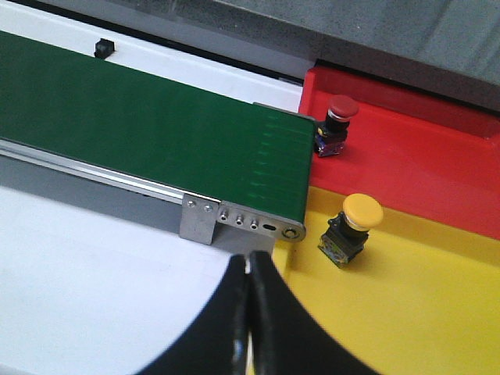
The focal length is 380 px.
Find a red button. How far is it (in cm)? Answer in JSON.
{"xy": [342, 105], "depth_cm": 46.1}
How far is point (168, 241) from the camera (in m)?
0.38
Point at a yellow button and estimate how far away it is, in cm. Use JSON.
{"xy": [363, 211], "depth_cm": 35.3}
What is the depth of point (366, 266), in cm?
40.5
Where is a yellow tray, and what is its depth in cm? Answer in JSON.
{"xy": [412, 306], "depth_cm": 38.3}
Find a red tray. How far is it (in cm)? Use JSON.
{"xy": [420, 152], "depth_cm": 54.8}
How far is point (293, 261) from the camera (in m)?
0.40
